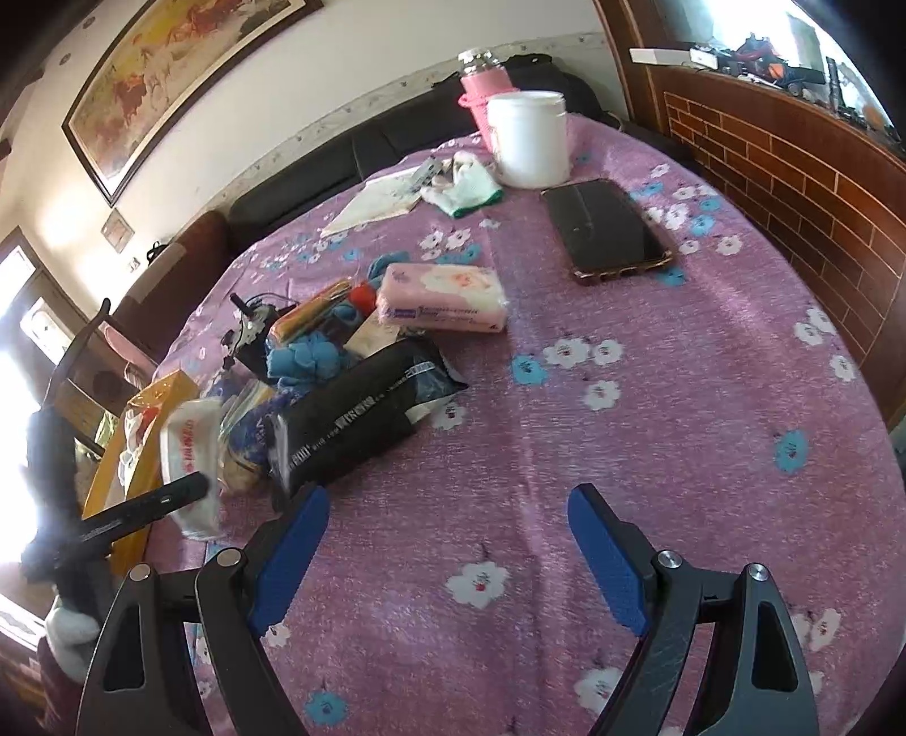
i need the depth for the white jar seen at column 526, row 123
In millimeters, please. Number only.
264

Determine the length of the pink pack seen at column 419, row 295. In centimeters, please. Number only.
8.1

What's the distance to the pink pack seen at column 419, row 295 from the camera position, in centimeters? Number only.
21.0

